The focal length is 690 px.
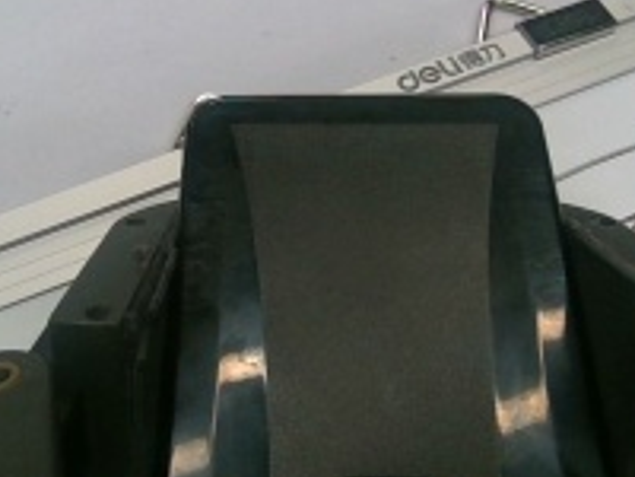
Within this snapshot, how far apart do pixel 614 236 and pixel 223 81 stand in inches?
3.54

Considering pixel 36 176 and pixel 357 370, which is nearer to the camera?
pixel 357 370

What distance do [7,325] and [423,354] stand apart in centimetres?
7.3

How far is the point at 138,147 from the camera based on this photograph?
5.47 inches

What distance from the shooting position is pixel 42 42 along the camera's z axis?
0.153 m

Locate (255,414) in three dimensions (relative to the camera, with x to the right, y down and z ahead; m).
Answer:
(-0.007, 0.019, 0.072)

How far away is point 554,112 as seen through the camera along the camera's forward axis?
0.135 metres

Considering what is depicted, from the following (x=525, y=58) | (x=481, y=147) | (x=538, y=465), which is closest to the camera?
(x=538, y=465)

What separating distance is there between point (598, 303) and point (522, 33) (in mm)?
72

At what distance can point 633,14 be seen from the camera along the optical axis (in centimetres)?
13.9

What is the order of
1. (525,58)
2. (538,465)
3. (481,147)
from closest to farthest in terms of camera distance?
(538,465) → (481,147) → (525,58)

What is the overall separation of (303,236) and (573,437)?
1.45 inches

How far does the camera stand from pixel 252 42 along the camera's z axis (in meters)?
0.153

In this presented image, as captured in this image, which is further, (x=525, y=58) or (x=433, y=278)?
(x=525, y=58)

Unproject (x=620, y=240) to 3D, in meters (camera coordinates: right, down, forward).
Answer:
(0.037, 0.000, 0.085)

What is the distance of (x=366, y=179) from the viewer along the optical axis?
0.287 ft

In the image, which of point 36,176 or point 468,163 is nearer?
point 468,163

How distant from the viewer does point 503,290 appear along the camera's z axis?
81 millimetres

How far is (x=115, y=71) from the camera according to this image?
149 mm

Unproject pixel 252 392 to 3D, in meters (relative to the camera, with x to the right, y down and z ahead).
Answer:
(-0.007, 0.016, 0.073)

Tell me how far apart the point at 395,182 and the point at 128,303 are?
0.120 ft

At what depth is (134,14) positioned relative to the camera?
157mm

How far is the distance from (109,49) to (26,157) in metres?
0.032
